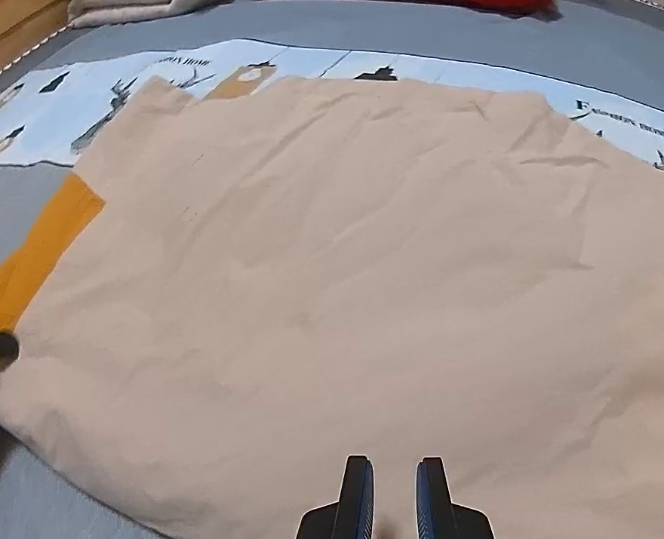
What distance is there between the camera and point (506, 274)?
0.220 metres

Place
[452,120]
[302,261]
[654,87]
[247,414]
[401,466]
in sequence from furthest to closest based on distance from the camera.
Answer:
[654,87] → [452,120] → [302,261] → [247,414] → [401,466]

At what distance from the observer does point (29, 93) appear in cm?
72.3

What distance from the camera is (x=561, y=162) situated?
0.909 ft

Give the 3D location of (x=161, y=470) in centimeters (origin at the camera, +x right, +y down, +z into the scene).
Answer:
(-7.9, 8.5, 18.4)

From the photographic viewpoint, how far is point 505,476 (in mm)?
164

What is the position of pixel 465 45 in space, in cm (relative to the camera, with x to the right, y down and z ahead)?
(17.7, -32.6, 59.1)

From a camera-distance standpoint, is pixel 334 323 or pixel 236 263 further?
pixel 236 263

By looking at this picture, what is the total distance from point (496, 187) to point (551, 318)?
9.3 cm

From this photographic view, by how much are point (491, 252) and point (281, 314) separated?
0.363ft

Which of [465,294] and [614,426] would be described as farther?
[465,294]

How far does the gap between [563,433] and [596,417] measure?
1.9 cm

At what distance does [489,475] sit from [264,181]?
0.218 metres

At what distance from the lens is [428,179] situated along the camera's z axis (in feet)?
0.882

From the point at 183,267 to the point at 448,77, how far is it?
0.409 meters

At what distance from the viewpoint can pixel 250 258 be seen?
0.256 metres

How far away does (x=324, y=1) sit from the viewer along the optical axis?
0.777 metres

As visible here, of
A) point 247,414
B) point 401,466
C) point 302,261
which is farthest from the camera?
point 302,261

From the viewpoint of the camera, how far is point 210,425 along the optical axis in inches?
7.59

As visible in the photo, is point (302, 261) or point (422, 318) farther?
point (302, 261)

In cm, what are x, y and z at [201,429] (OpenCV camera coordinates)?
(-5.9, 6.8, 19.2)

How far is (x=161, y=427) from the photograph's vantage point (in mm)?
197

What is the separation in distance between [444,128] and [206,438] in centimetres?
24.3
